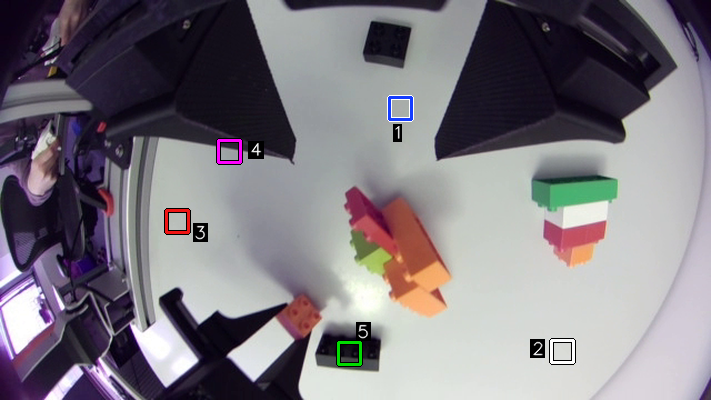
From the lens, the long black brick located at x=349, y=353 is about 221 millimeters away.
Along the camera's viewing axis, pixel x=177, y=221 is 230 millimeters out.
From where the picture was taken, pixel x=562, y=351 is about 232 millimeters away.
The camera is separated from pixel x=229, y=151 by 204 millimeters.
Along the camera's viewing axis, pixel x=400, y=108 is 183 millimeters out.
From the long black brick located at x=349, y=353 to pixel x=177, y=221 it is 238 millimeters.
